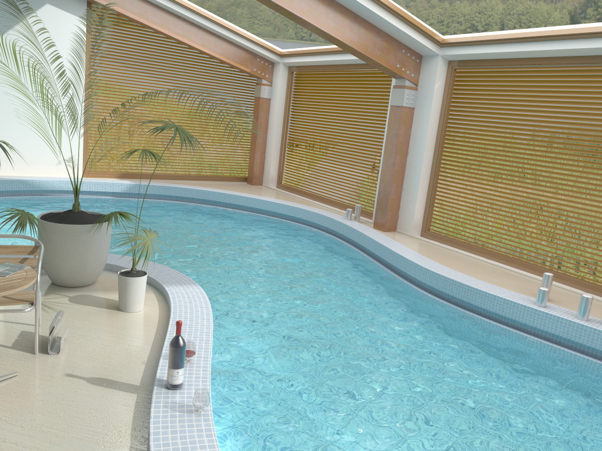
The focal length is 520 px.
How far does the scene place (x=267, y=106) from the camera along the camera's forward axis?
1299 cm

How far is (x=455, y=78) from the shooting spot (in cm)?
890

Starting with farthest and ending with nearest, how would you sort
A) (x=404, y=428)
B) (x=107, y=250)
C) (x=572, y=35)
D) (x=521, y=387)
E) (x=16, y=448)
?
(x=572, y=35) > (x=107, y=250) > (x=521, y=387) > (x=404, y=428) > (x=16, y=448)

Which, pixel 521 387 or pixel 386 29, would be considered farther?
pixel 386 29

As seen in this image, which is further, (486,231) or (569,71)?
(486,231)

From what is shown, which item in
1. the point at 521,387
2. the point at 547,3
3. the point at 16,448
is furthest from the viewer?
the point at 547,3

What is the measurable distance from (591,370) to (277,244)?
4881mm

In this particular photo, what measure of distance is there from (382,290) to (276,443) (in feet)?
11.9

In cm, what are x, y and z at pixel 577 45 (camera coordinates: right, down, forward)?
(351, -229, 664)

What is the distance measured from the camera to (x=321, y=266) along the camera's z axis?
755 centimetres

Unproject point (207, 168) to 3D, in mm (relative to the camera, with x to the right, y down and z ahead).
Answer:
(-3348, -2060, 18733)

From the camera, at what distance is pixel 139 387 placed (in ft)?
11.1

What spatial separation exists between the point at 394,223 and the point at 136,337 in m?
6.11

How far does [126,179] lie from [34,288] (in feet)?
27.3

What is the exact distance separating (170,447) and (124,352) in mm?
1291

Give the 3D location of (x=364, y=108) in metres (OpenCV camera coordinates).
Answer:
(1.31, -2.42, 10.78)

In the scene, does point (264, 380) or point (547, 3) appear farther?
point (547, 3)

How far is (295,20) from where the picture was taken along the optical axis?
7605 millimetres

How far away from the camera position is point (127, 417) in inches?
120

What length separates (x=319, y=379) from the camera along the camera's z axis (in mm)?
4273

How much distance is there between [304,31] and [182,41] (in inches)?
274

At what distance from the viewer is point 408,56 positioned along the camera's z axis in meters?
8.63

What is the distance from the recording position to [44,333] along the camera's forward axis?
13.0 feet
